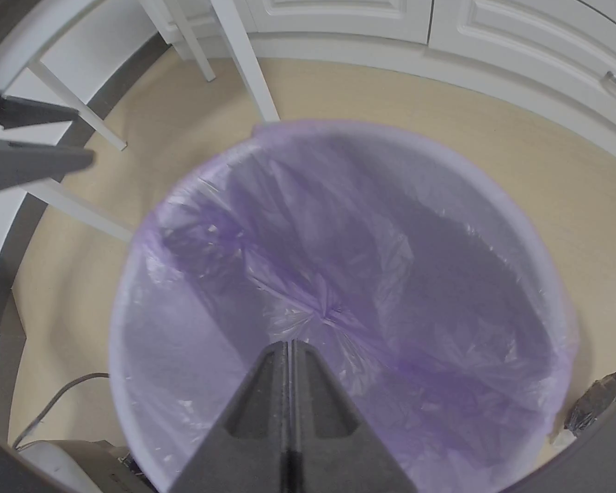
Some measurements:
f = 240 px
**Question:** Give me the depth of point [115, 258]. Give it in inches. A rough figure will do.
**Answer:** Close to 16 in.

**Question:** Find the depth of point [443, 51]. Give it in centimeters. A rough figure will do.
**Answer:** Point [443, 51] sits about 34 cm away.

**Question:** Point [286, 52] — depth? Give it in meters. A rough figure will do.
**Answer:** It's roughly 0.49 m from the lens.

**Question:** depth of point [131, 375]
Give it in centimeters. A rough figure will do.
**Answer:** About 11 cm from the camera.

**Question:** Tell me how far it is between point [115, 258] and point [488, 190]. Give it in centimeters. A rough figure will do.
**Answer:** Best guess: 59 cm.

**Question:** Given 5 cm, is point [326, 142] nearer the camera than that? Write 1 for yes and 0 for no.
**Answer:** 0

